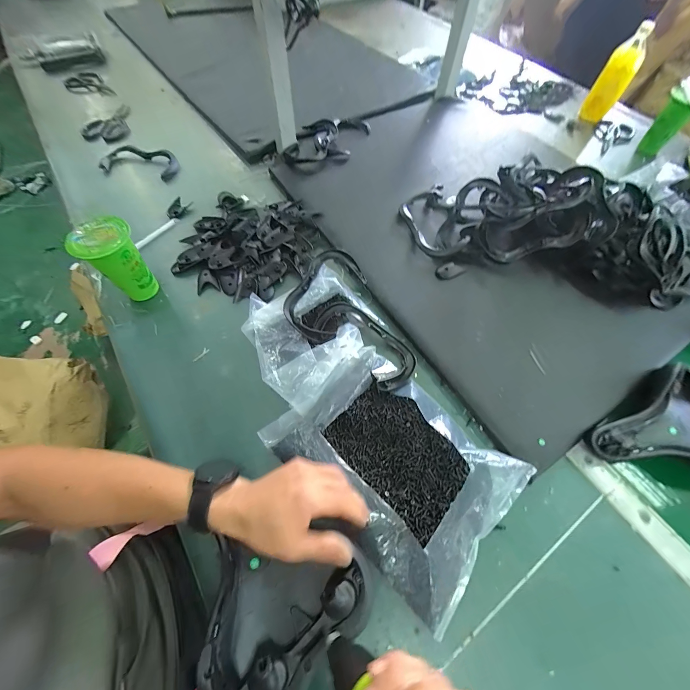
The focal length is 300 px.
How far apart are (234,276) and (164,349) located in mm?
182

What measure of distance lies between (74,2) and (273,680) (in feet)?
6.298

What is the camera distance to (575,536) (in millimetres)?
397

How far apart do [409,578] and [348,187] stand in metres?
0.773

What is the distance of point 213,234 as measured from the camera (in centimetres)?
62.9

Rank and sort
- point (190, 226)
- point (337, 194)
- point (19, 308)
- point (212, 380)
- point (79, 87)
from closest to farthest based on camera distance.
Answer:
point (212, 380) < point (190, 226) < point (337, 194) < point (79, 87) < point (19, 308)

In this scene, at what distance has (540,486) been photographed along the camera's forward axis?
16.61 inches

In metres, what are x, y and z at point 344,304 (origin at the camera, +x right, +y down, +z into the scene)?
(-0.001, -0.073, 0.550)

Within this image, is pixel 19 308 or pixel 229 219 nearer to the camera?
pixel 229 219

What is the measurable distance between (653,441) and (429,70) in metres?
1.253

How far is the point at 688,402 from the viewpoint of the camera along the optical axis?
0.467m

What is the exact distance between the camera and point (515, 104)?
0.985m

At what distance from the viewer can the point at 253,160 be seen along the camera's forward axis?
77.2 cm

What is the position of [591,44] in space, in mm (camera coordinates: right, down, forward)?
(1172, -1426, 1446)

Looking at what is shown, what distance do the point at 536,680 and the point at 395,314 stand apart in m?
0.490

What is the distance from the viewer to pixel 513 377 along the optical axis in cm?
48.7

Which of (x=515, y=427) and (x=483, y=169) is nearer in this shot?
(x=515, y=427)

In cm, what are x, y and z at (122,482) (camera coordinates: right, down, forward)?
(-23.1, 14.2, 31.6)

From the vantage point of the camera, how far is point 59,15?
116.4 centimetres

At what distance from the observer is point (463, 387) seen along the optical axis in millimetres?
490

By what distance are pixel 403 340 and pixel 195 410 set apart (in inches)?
14.03

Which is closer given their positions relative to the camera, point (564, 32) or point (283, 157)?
point (283, 157)

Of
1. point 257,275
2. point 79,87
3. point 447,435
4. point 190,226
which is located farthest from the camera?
point 79,87
